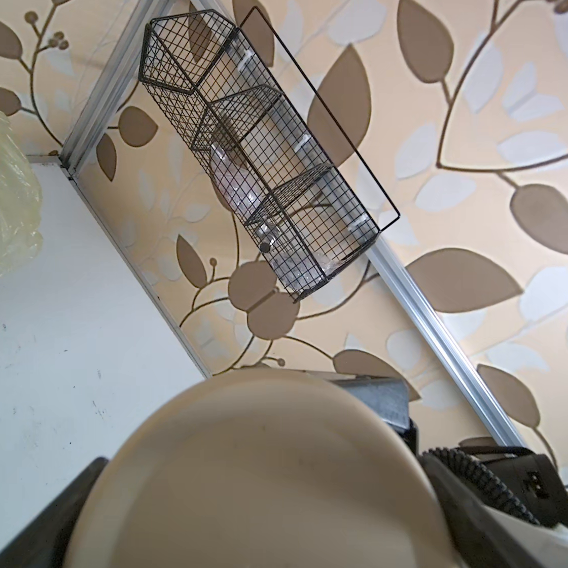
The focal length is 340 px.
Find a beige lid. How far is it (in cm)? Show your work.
Position in the image: (263, 485)
Edge pixels: (99, 478), (426, 478)
Apparent span = 426 - 99 = 327 px
Actual span ≈ 7.3 cm
Distance = focal length · actual span / apparent span = 340 · 7.3 / 327 = 7.6 cm
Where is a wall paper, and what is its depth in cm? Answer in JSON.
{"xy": [544, 111], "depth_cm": 40.3}
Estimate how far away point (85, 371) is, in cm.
52.3
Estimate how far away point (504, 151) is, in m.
0.429
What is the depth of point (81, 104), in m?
0.647
